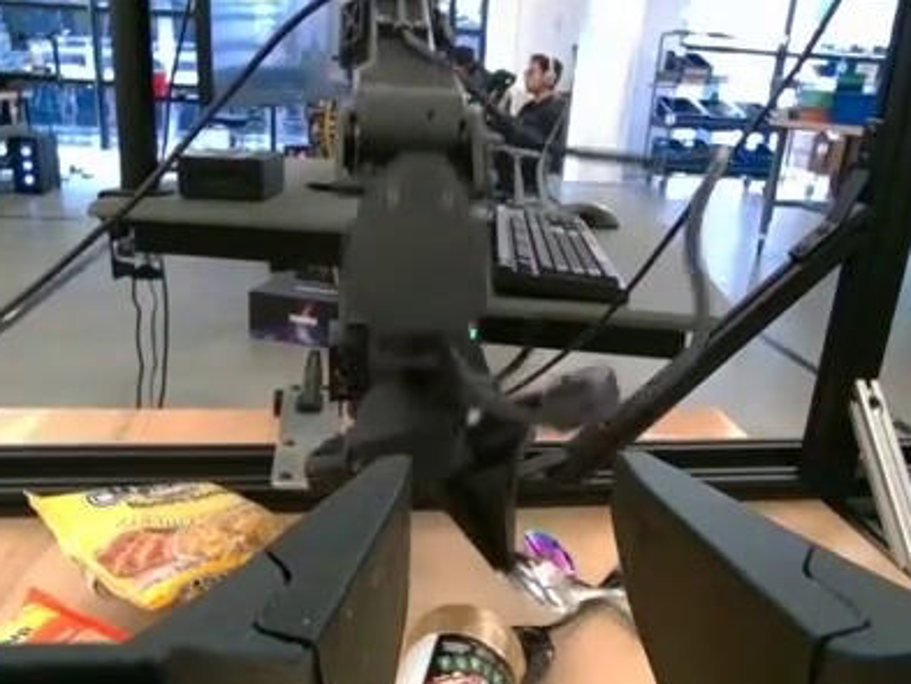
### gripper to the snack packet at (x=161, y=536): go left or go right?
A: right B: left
B

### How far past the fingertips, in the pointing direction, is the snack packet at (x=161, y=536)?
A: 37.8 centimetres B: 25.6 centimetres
B

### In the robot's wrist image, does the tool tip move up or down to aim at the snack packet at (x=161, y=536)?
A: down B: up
A

